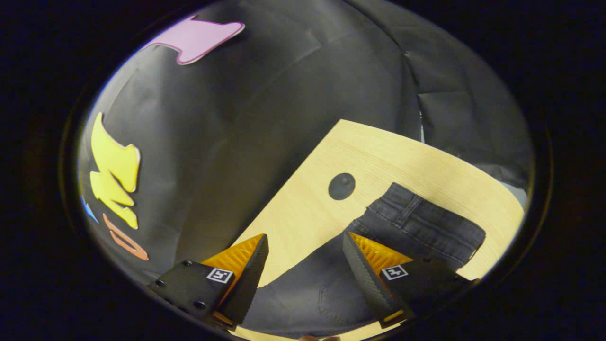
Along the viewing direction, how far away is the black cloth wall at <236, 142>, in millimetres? 294 millimetres
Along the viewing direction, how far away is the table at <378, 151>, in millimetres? 243 millimetres
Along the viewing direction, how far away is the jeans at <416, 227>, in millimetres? 122 millimetres
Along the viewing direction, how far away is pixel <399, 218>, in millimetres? 145 millimetres
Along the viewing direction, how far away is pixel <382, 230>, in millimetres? 153 millimetres
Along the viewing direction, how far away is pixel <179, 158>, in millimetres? 241 millimetres
